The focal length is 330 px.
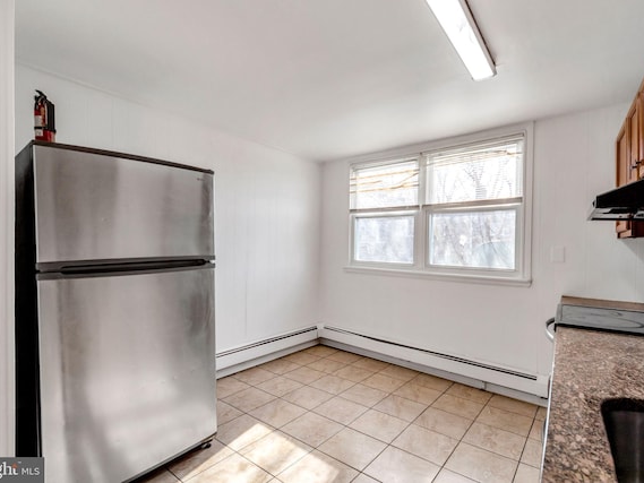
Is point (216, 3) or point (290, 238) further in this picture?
point (290, 238)

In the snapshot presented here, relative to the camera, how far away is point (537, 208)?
2.72 metres

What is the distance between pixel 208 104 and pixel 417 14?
5.50 ft

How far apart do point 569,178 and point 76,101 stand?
3604 millimetres

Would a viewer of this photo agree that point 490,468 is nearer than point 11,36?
No

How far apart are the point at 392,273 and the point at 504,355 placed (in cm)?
129

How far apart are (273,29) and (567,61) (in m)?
1.62

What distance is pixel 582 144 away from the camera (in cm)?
251

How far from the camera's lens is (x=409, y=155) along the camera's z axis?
138 inches

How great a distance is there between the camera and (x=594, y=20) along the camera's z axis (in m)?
1.49

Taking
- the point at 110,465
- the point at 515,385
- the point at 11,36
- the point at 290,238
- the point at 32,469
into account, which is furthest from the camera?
the point at 290,238

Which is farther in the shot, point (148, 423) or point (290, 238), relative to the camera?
point (290, 238)

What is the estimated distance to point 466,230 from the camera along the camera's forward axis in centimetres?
314

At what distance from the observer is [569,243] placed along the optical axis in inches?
101

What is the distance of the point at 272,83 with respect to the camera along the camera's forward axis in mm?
2171

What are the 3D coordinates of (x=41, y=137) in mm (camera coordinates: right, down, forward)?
(-1424, -529, 1716)

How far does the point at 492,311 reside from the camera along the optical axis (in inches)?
115

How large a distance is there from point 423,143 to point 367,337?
86.8 inches

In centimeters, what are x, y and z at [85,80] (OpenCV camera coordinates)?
(-154, -105, 220)

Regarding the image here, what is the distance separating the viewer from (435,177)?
11.0ft

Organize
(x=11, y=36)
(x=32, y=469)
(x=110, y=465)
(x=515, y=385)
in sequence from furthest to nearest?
1. (x=515, y=385)
2. (x=110, y=465)
3. (x=32, y=469)
4. (x=11, y=36)

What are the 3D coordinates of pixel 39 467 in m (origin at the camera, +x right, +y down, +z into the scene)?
(-1.20, 0.96, 1.43)

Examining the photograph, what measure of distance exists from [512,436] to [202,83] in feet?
10.4
